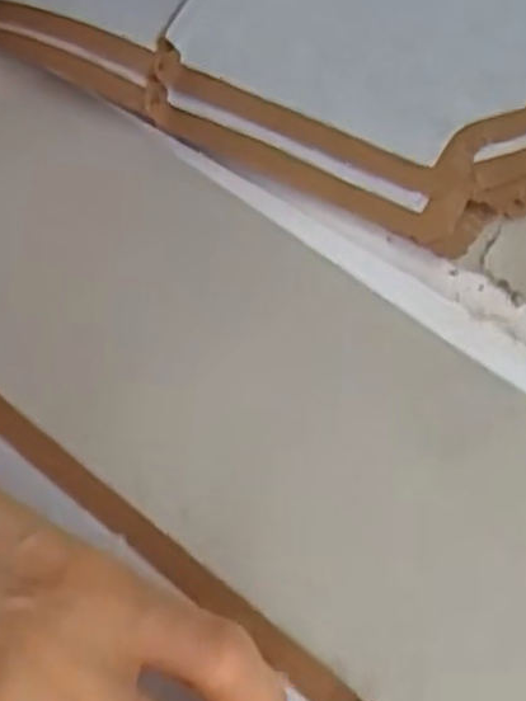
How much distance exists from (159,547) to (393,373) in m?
0.078

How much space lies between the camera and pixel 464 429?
26.4cm

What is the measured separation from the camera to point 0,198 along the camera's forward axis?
0.975 ft

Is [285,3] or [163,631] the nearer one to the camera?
[163,631]

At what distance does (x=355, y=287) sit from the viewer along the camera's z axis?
0.921ft

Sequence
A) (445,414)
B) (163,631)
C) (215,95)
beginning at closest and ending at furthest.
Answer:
(163,631) → (445,414) → (215,95)

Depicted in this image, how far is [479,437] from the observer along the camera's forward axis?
0.263 metres

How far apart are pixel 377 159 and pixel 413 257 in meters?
0.033

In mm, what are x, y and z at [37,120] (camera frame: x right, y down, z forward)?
(-73, -74, 302)

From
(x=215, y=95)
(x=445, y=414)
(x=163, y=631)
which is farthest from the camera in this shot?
(x=215, y=95)

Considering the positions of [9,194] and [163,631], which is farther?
[9,194]

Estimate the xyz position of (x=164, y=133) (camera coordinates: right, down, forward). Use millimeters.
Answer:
(-31, -69, 297)

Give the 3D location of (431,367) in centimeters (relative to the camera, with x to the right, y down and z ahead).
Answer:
(4.8, 0.4, 27.2)

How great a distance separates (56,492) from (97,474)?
0.036 feet

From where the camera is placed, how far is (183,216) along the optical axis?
0.294 m

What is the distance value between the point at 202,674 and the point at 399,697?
58 millimetres

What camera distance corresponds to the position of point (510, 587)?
248 millimetres

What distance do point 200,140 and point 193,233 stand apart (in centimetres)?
3.0

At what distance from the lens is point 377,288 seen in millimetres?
282

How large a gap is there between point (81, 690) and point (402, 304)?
0.446 ft

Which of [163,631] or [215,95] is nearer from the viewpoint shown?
[163,631]

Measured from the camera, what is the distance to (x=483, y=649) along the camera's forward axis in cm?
24.4

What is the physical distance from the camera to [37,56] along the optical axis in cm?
30.3
